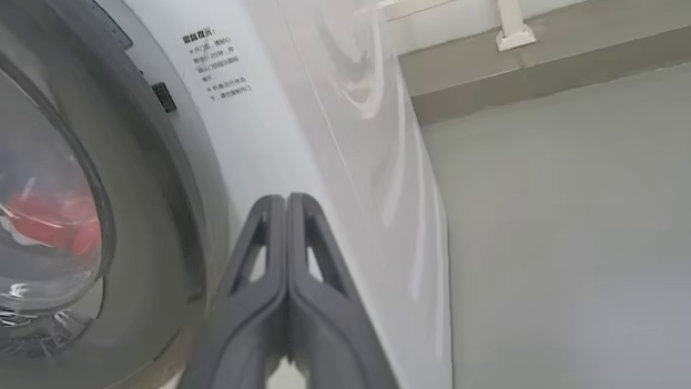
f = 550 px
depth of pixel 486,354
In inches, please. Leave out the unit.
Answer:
27.4
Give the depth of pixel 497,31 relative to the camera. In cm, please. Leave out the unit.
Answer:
132.7
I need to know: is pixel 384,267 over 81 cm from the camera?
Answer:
No.
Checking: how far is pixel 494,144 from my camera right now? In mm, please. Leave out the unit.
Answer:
1083
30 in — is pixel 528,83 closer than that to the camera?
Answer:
No.
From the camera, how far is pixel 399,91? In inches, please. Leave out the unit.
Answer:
28.6
